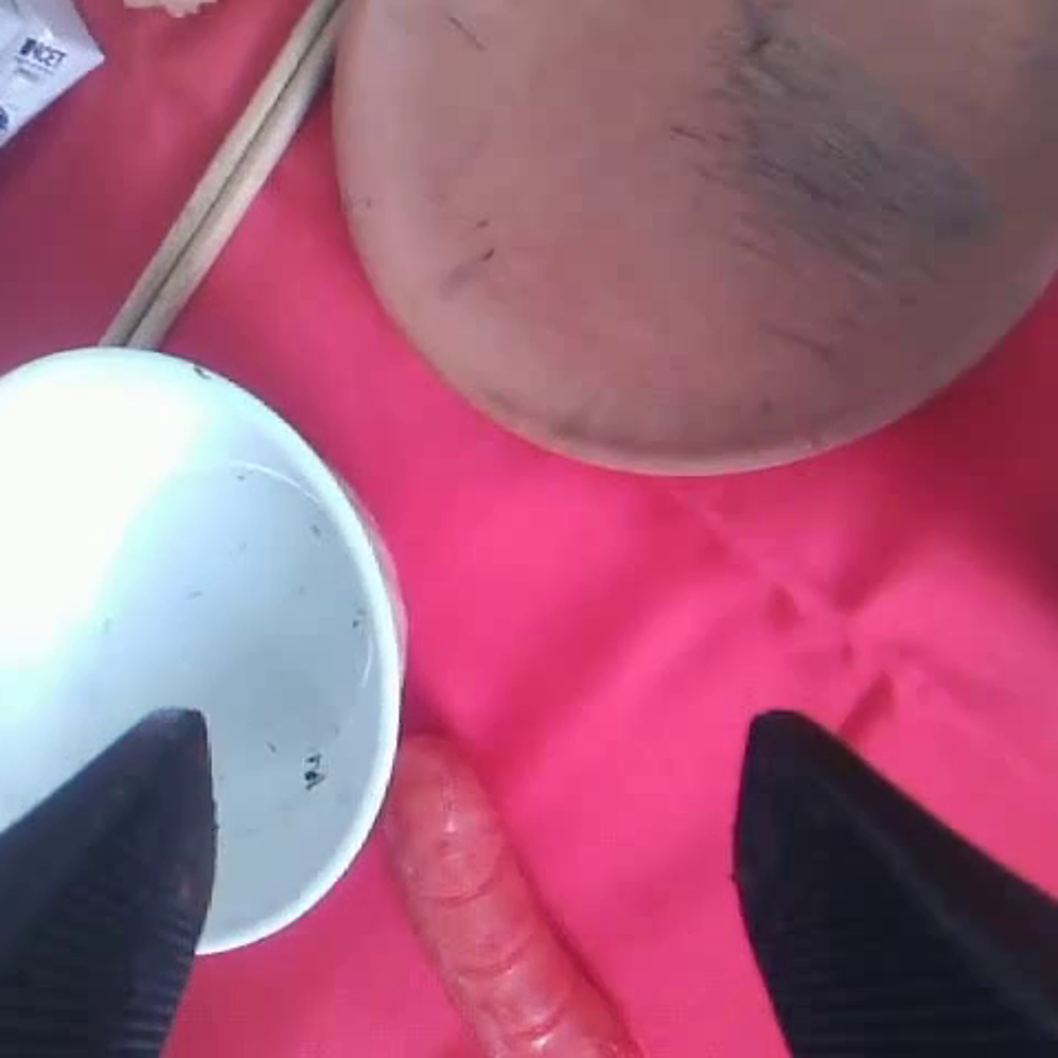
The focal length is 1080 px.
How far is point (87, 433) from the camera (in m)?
0.247
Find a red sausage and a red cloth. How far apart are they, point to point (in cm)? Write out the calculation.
Red sausage: pixel (508, 970), depth ~ 23.4 cm
Red cloth: pixel (904, 589), depth ~ 21.8 cm
Difference in the image plane ~ 11.4 cm
Depth difference = 23.4 - 21.8 = 1.6 cm
Distance = sqrt(difference in the image plane**2 + depth difference**2) = sqrt(11.4**2 + 1.6**2) = 11.5 cm
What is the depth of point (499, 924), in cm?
23.5
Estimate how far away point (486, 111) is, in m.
0.231
